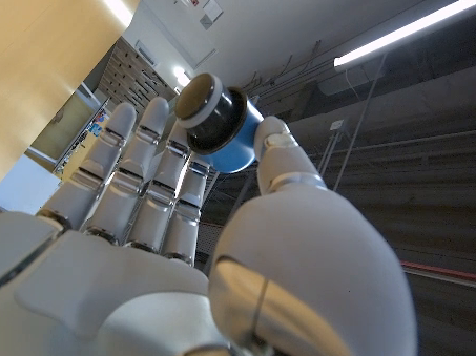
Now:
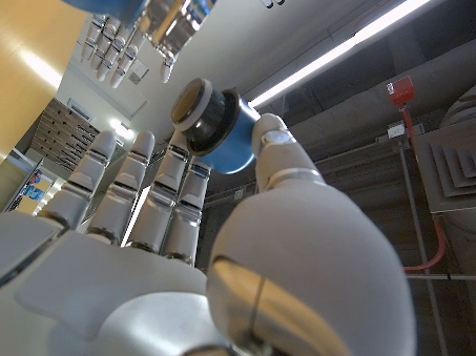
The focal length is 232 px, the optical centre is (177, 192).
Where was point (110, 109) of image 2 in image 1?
[176, 55]
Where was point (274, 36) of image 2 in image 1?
out of view
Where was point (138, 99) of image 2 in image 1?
[206, 46]
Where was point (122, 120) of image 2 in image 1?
[186, 68]
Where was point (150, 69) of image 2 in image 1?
[225, 12]
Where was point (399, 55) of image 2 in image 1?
out of view
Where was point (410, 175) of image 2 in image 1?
out of view
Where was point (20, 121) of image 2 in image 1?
[96, 45]
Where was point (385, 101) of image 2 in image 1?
out of view
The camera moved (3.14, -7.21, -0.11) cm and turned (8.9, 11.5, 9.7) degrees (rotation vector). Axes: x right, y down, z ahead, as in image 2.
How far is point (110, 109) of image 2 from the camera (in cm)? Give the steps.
Match in image 1: (176, 55)
Lens distortion: small, but non-square pixels can throw off triangulation
Depth: about 476.4 cm
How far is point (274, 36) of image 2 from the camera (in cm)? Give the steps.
Match in image 1: out of view, so can't triangulate
Depth: about 330.4 cm
